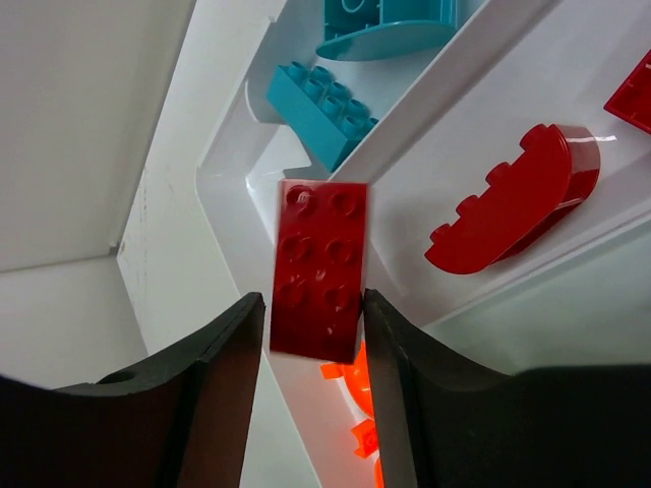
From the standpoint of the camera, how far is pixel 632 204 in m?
0.130

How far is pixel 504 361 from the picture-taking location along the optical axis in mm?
173

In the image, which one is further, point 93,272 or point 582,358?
point 93,272

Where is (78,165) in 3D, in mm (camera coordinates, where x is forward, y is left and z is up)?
(462, 289, 95)

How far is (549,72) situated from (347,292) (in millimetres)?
106

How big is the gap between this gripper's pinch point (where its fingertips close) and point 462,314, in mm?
76

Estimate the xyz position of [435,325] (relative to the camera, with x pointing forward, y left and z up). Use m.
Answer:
(0.194, -0.052, -0.038)

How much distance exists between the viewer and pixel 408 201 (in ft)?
0.643

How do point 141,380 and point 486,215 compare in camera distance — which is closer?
point 141,380

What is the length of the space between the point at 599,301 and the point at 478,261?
0.154ft

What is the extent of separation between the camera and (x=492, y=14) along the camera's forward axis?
0.425 ft

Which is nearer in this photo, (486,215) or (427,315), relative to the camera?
(486,215)

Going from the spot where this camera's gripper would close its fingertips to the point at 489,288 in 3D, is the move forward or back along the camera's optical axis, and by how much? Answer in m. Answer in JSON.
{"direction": "forward", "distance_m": 0.023}

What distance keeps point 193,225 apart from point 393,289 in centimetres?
25.8

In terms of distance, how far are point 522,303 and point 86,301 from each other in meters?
0.696

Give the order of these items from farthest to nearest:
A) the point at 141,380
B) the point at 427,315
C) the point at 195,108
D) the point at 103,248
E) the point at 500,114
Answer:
1. the point at 103,248
2. the point at 195,108
3. the point at 427,315
4. the point at 500,114
5. the point at 141,380

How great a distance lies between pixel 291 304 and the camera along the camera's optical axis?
0.136m

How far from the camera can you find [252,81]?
0.218 meters

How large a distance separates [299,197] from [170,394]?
0.085m

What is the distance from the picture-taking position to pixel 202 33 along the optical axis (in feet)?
1.063

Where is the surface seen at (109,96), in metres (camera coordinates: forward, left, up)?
(0.394, 0.216, 0.150)

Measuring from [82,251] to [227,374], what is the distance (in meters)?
0.672

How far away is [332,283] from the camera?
0.134 meters

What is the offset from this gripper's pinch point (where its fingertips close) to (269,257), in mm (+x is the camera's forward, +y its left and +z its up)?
(133, 36, 12)

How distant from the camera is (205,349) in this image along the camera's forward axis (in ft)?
0.298

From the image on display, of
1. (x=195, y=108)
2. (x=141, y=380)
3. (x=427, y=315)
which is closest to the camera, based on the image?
(x=141, y=380)

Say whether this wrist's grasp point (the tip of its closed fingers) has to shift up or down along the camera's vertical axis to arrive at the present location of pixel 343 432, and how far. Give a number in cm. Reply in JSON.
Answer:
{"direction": "down", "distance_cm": 9.6}
